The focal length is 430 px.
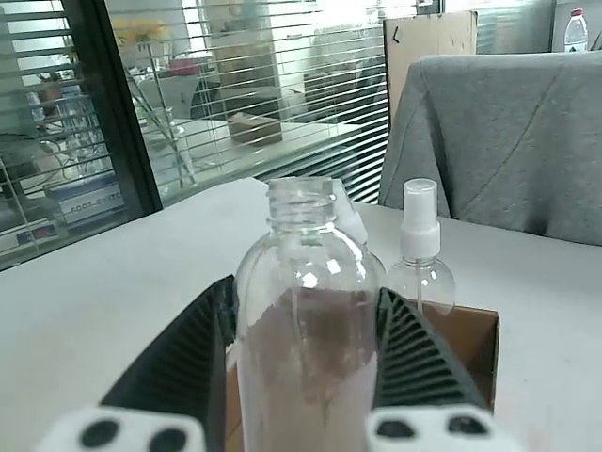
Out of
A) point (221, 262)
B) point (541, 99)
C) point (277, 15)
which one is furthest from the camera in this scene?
point (277, 15)

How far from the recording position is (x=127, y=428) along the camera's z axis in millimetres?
71

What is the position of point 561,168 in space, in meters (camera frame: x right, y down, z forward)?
(0.247, -0.050, 0.399)

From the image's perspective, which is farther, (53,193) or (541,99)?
(53,193)

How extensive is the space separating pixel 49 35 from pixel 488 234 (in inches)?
26.98

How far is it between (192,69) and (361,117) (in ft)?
1.63

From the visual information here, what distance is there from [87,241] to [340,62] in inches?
28.16

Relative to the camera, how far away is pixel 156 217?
2.426 feet

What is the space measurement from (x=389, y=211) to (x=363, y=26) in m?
0.68

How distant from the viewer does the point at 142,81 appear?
0.76m

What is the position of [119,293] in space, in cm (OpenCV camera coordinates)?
(-20.8, 8.5, 50.8)

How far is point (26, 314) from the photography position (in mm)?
500

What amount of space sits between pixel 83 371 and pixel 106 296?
13.2 centimetres

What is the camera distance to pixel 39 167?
67.7 centimetres

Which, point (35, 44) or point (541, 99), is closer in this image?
point (541, 99)

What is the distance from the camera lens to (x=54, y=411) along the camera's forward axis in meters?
0.34

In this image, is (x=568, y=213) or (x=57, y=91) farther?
(x=57, y=91)

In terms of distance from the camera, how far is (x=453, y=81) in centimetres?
44.7

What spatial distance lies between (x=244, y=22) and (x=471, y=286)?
704 millimetres

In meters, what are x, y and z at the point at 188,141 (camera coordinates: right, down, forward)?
(-0.209, -0.156, 0.836)

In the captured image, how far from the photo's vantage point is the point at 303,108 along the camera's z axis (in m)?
1.01

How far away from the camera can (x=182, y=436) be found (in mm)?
70

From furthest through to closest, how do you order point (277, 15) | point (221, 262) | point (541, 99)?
point (277, 15) → point (221, 262) → point (541, 99)
